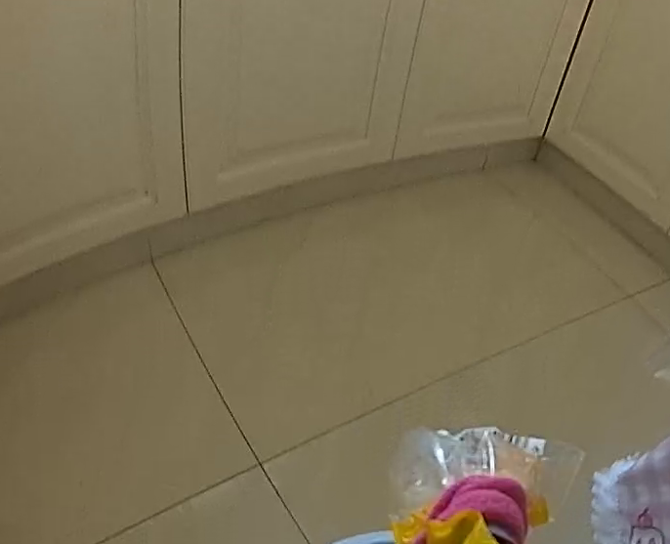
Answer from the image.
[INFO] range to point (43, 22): 716 millimeters
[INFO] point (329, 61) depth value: 1003 millimeters
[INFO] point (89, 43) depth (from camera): 775 millimeters
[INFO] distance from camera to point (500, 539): 114 millimeters
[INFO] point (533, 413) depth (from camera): 869 millimeters
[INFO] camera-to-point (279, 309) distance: 1007 millimeters
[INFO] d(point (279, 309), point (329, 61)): 432 millimeters
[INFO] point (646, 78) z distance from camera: 1095 millimeters
